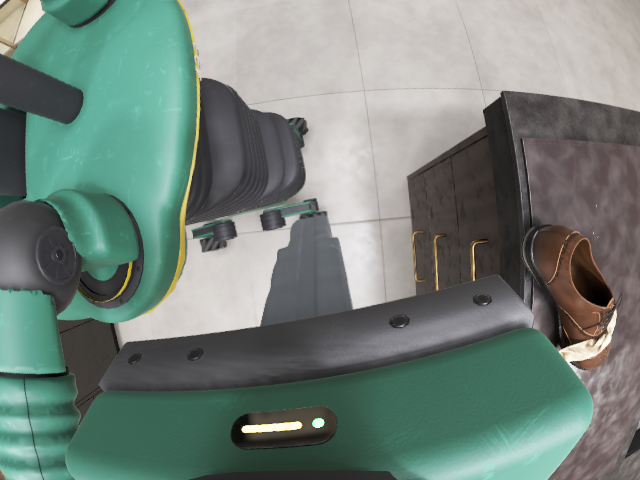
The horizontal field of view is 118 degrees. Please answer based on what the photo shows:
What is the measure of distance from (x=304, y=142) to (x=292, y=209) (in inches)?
15.57

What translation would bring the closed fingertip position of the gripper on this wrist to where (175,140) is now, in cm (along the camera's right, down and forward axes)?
(-14.6, -10.1, 10.4)

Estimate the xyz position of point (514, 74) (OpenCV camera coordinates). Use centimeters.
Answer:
(101.5, -86.4, 124.8)

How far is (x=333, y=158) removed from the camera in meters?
1.34

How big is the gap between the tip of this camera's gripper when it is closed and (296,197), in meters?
1.19

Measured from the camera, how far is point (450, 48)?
1.26 metres

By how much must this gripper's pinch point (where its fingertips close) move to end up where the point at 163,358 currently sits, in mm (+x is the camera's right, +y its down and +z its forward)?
(-37, 33, -115)

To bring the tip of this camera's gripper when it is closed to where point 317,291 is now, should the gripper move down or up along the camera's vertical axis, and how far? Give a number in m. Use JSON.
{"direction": "down", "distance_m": 0.020}

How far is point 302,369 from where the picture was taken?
0.06 metres

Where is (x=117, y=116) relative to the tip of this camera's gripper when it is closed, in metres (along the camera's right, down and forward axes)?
(-0.226, -0.138, 0.098)

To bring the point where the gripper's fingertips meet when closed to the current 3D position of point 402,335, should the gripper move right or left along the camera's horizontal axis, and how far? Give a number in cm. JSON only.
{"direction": "right", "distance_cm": 2.1}

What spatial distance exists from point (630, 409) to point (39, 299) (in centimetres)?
101.4

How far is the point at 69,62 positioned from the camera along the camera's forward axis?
28.4 centimetres

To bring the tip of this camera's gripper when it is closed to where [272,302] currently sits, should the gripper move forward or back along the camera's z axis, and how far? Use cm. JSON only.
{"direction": "back", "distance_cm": 8.0}

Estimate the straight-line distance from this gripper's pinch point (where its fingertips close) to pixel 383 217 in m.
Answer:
1.19

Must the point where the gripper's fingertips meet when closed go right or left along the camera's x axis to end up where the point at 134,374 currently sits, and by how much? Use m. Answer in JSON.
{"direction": "left", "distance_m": 0.044}

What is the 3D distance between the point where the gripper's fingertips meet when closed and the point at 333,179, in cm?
118.7

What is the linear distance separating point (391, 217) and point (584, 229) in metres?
0.97

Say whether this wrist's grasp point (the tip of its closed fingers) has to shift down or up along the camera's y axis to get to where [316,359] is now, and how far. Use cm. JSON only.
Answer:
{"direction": "down", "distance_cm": 2.7}

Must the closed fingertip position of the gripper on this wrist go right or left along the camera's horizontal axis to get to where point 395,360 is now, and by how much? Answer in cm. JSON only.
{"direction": "right", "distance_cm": 1.9}
